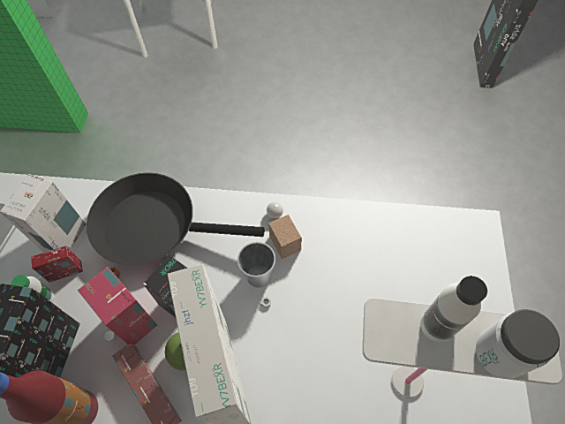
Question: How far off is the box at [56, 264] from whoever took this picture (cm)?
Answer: Looks like 96.5 centimeters.

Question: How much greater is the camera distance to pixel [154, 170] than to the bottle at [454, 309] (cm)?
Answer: 158.4 centimeters, approximately.

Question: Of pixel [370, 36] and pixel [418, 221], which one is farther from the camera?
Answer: It's pixel [370, 36].

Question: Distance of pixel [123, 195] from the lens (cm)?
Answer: Close to 111.0 centimeters.

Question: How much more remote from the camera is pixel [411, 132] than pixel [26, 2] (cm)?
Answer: By about 46.5 centimeters.

